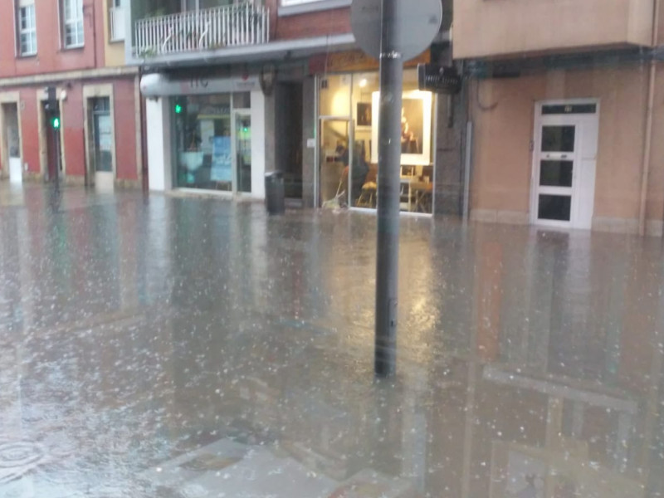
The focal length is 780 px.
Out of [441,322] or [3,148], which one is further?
[3,148]

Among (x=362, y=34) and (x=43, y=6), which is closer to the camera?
(x=362, y=34)

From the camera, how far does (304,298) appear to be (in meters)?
8.42

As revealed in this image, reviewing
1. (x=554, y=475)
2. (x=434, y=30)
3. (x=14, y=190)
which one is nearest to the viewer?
(x=554, y=475)

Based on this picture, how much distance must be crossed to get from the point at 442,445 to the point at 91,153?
70.8 ft

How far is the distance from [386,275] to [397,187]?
638 mm

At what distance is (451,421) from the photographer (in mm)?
4996

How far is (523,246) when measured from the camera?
11.8m

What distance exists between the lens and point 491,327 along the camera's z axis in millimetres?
7207

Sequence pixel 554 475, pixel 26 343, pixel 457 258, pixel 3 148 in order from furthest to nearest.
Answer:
pixel 3 148 → pixel 457 258 → pixel 26 343 → pixel 554 475

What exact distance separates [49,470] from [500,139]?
11.4m

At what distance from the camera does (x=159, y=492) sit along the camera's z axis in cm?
407

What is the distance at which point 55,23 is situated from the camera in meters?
24.5

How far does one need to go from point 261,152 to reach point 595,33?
9.11m

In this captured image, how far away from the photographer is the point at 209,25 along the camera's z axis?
18688 millimetres

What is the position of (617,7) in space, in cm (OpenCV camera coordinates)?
(422, -357, 1160)

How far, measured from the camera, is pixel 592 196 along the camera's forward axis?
13.5 meters

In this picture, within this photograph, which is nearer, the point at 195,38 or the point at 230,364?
the point at 230,364

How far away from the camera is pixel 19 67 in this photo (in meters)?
26.5

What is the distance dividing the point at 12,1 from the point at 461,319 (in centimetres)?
2406

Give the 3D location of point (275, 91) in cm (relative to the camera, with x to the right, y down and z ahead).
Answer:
(-132, -370, 1847)

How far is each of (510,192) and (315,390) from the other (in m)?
9.58

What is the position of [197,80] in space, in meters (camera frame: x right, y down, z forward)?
(-3.42, -4.28, 19.88)
